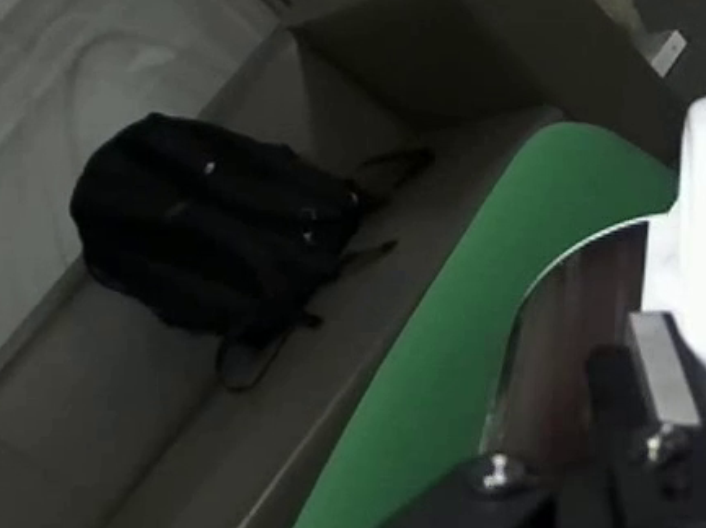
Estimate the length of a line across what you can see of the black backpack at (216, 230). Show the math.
Actual size ≈ 35.3 cm
Edges: (151, 310), (284, 147)
Size in pixels = √((284 - 151)² + (310 - 147)²) = 210 px
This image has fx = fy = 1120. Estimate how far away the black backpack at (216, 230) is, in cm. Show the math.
Distance from the camera = focal length · actual size / size in pixels = 1120 · 35.3 / 210 = 188.3 cm
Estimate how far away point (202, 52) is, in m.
2.61
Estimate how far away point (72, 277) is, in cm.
190.9
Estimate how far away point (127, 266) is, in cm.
183.6
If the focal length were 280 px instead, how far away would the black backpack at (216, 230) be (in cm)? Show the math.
Distance from the camera = focal length · actual size / size in pixels = 280 · 35.3 / 210 = 47.1 cm
